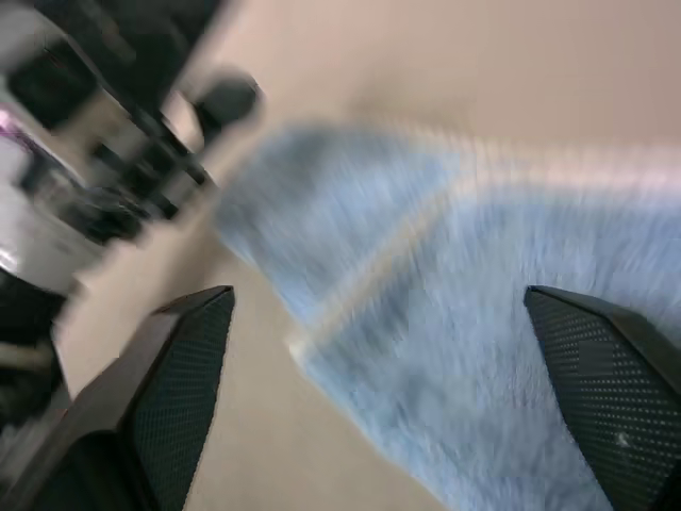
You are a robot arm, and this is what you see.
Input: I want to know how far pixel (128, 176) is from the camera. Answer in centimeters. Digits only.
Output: 20.3
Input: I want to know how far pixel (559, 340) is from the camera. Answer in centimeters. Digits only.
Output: 8.7
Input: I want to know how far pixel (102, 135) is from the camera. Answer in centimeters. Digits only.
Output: 19.5
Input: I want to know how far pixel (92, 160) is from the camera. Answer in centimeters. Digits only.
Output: 19.6
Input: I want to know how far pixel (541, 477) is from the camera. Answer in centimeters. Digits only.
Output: 9.2
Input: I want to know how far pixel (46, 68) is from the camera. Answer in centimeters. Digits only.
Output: 18.1
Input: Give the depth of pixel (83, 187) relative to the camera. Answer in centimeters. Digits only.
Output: 20.1
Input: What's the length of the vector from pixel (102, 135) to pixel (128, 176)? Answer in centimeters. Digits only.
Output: 2.1
